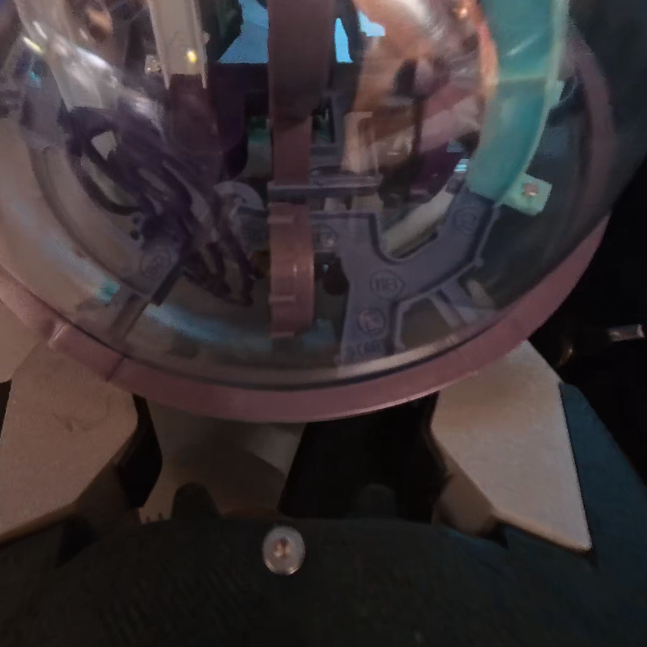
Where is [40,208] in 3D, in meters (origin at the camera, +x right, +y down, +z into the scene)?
(-0.052, -0.021, 0.058)

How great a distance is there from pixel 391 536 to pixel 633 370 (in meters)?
0.233

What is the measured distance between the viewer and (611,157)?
69 mm

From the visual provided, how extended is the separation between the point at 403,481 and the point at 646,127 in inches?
5.71

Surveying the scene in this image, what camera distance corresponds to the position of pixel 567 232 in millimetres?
73

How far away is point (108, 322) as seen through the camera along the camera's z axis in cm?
6.4

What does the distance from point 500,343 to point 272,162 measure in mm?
56

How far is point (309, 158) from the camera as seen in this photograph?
0.202 feet

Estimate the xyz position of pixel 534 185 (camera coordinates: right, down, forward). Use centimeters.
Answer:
(3.8, -2.6, 6.8)

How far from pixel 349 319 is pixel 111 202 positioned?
4.9 cm

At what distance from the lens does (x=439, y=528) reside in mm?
57

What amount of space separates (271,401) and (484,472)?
0.040 meters

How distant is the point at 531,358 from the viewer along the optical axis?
3.71 inches

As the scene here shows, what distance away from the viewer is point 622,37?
0.061 metres

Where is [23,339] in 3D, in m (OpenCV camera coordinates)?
(-0.122, 0.006, 0.133)

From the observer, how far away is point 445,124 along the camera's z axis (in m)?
0.062

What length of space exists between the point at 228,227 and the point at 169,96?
0.90 inches

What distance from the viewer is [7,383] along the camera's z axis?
75 millimetres
